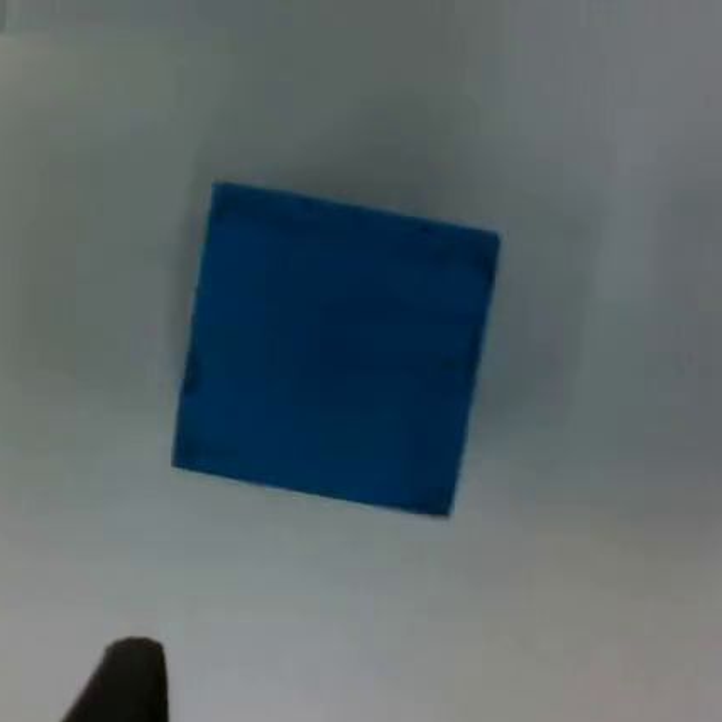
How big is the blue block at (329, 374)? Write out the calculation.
Actual size ≈ 5.0 cm
Opposite edges: (308, 493), (359, 208)
Size in the image = sqrt((359 - 308)^2 + (493 - 208)^2) = 290 px
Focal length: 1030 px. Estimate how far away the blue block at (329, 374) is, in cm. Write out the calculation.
Distance = focal length * actual size / size in the image = 1030 * 5.0 / 290 = 17.8 cm
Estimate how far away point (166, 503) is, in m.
0.23
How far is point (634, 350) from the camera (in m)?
0.22
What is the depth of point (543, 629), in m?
0.23
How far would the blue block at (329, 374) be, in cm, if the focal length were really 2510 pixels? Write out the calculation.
Distance = focal length * actual size / size in the image = 2510 * 5.0 / 290 = 43.3 cm
